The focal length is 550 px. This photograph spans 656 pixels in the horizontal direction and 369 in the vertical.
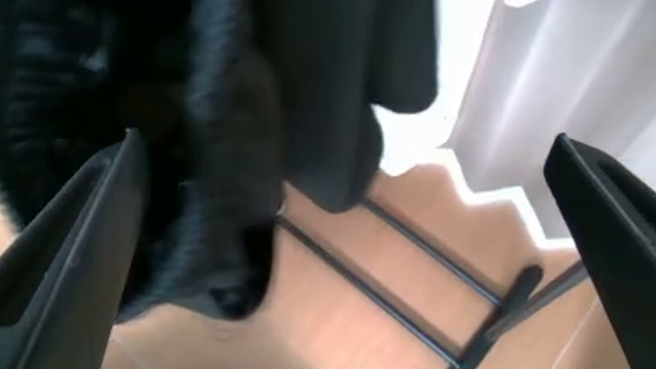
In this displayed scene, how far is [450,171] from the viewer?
1.309 metres

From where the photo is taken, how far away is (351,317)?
3.817 feet

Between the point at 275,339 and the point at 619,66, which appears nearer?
the point at 619,66

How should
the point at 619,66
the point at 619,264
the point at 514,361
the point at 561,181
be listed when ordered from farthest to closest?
the point at 514,361 → the point at 619,66 → the point at 561,181 → the point at 619,264

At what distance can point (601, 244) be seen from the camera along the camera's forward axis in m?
0.129

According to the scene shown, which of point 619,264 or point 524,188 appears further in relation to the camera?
point 524,188

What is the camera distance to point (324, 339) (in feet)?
3.765

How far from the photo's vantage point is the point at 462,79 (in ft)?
2.589

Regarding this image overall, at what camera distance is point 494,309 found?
116.0 cm

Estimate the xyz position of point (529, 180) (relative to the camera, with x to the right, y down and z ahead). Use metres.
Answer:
(0.433, -0.011, 1.204)

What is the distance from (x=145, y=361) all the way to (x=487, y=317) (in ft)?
2.354

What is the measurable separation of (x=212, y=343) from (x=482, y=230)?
641mm

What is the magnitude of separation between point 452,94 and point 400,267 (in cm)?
47.5

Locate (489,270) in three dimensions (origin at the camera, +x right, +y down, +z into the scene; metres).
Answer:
(0.346, 0.185, 1.205)

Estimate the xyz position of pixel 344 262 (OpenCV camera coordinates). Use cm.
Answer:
(3.3, 16.8, 120.5)

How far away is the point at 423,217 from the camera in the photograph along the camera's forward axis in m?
1.258

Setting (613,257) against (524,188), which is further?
(524,188)

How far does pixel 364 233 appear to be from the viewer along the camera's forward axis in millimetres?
1229

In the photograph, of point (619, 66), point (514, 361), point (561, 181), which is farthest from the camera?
point (514, 361)

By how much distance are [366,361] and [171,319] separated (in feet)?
1.385

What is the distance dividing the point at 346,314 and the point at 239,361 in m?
0.244

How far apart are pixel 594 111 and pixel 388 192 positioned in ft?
1.630

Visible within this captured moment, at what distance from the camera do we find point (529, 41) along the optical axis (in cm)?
79.8
